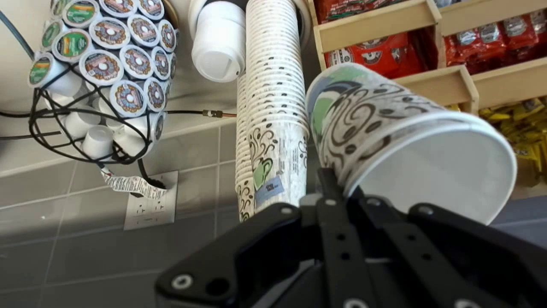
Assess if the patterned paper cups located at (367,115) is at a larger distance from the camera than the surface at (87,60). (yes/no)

No

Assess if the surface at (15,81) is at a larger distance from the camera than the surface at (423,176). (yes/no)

Yes

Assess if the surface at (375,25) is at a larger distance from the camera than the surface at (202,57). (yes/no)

No

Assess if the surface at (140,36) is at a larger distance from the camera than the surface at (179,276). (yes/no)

Yes

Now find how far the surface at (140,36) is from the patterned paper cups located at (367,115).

42.5 centimetres

